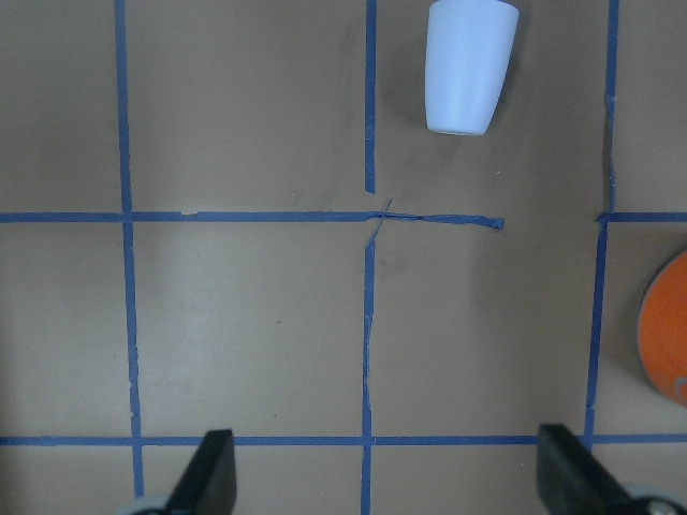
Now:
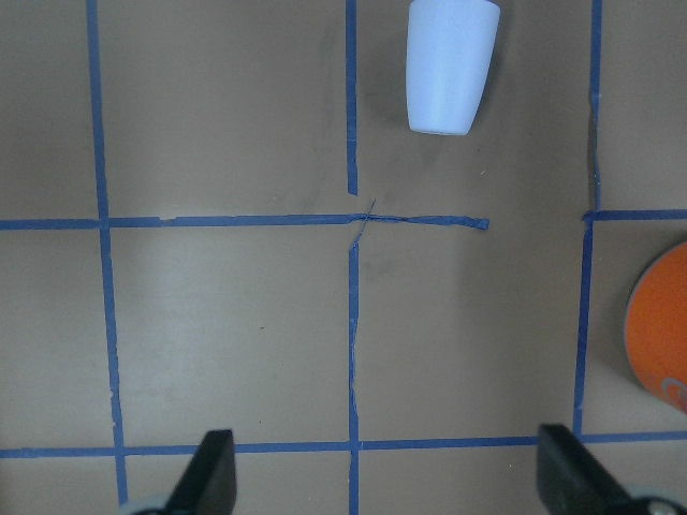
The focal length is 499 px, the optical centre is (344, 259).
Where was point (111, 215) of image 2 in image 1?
[134, 209]
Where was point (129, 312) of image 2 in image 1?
[149, 305]
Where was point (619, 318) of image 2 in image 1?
[633, 319]
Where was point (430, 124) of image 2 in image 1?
[448, 124]
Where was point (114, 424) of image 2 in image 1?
[132, 414]
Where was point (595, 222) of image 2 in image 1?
[609, 223]
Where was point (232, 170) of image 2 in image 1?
[252, 166]
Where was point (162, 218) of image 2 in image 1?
[184, 213]
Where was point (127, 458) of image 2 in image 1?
[144, 448]
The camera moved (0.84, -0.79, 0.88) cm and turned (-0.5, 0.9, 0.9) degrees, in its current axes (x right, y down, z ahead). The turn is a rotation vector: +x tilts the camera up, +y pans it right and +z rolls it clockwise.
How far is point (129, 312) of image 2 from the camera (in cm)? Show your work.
Same point in image 1: (149, 305)
Lens distortion: small
Corrected for the turn = (149, 305) rotated by (0.5, -0.9, -0.9) degrees = (141, 304)
Parallax in x = 141 - 129 = 12 px
Pixels from centre = 141 - 344 = -203 px
Depth = (focal length × move right - pixels from centre × move ahead) / parallax = (499 × 0.84 - (-203) × 0.88) / 12 = (419.16 - (-178.64)) / 12 = 597.8 / 12 = 49.8 cm
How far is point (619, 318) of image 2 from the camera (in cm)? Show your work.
Same point in image 1: (633, 319)
Lens distortion: small
Corrected for the turn = (633, 319) rotated by (0.5, -0.9, -0.9) degrees = (623, 310)
Parallax in y = 310 - 318 = -8 px, too small to triangulate
Depth by eye ≈ 51.5 cm
